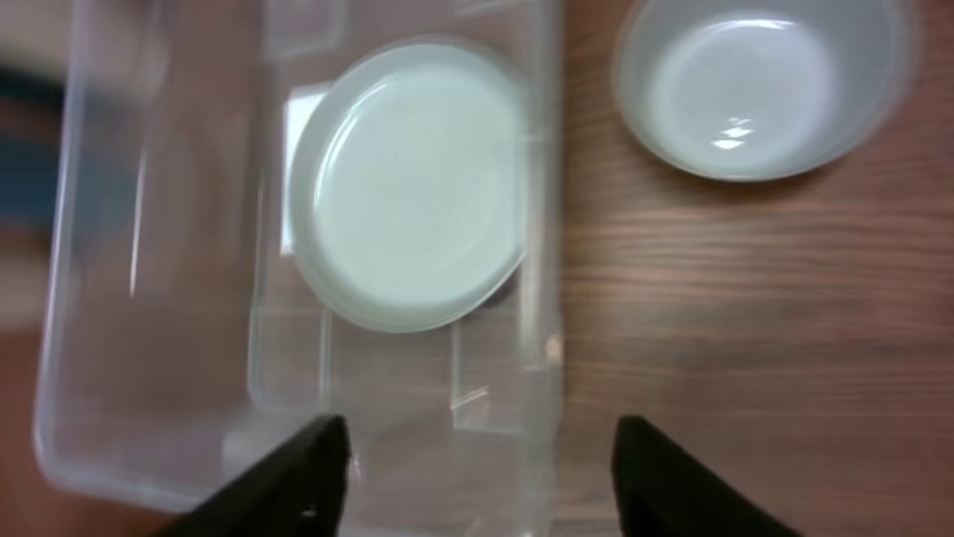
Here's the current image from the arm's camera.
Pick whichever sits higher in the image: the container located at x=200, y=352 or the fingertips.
The container located at x=200, y=352
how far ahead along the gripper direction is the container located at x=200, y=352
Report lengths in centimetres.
21 cm
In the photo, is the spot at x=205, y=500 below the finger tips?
Yes
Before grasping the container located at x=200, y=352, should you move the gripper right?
No
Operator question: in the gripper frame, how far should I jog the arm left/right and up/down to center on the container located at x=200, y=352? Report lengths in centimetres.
19 cm left / 12 cm down
